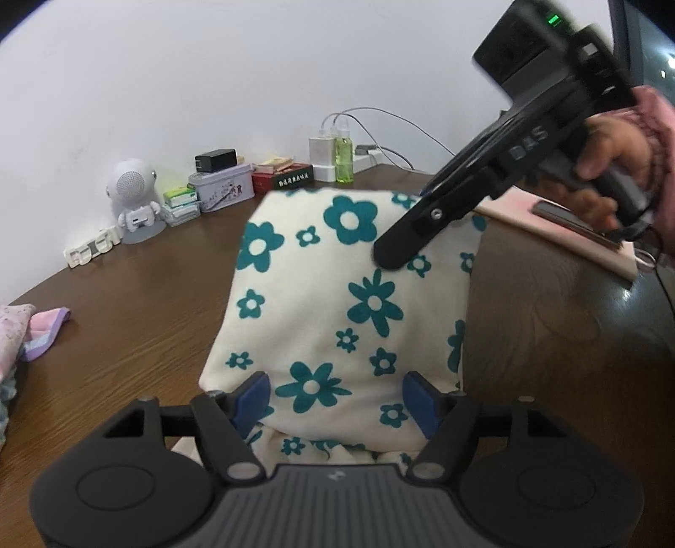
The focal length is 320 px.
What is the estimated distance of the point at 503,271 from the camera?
0.298m

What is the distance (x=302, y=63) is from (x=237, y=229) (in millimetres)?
425

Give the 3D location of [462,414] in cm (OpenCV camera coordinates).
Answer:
(3.7, 3.2, 8.2)

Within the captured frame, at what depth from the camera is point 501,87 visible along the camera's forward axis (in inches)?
5.95

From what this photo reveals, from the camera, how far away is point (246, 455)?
0.065m

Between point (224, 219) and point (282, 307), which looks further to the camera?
point (224, 219)

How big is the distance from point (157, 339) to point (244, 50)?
1.795 feet

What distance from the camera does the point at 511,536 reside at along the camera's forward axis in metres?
0.036

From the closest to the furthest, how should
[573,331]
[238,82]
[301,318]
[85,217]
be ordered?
[301,318] → [573,331] → [85,217] → [238,82]

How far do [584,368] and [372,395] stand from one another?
0.586 feet

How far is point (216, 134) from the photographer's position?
48.8cm

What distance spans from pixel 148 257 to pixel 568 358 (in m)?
0.482

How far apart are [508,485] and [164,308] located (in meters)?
0.302

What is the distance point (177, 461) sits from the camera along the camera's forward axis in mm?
57

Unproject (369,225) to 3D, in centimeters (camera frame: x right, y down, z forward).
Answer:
(1.7, -4.2, 15.9)

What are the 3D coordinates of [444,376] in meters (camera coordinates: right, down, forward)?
(0.060, 0.039, 0.163)

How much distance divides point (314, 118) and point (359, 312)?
613 mm

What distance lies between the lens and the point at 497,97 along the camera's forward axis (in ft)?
2.855

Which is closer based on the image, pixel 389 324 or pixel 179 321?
pixel 389 324

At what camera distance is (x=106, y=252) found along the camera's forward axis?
40.3 cm

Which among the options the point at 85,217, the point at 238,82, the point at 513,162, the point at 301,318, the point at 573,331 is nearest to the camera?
the point at 513,162

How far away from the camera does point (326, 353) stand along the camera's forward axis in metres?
0.157

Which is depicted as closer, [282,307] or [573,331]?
[282,307]
